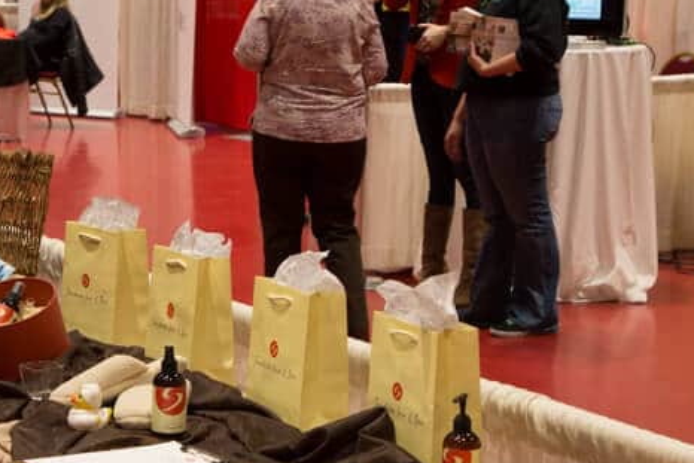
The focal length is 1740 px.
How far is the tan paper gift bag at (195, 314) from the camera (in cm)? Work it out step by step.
Endpoints: (226, 252), (226, 383)
True span ≈ 20.9 cm
Span in pixels = 383 − 252 = 131 px
Distance from the camera = focal length × true span / span in pixels = 1740 × 20.9 / 131 = 277.6 cm
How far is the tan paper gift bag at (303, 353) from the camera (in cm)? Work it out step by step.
Endpoints: (296, 289), (297, 429)
True span ≈ 20.3 cm
Span in pixels = √((297 − 296)² + (429 − 289)²) = 140 px
Distance from the camera = focal length × true span / span in pixels = 1740 × 20.3 / 140 = 252.3 cm
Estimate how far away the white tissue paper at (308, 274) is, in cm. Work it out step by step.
Endpoints: (273, 280), (334, 275)
True span ≈ 8.9 cm
Span in pixels = √((334 − 273)² + (280 − 275)²) = 61 px
Distance from the camera = focal length × true span / span in pixels = 1740 × 8.9 / 61 = 253.9 cm
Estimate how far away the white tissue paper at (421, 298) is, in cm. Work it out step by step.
Endpoints: (375, 291), (453, 291)
True span ≈ 10.3 cm
Span in pixels = 453 − 375 = 78 px
Distance from the camera = focal length × true span / span in pixels = 1740 × 10.3 / 78 = 229.8 cm
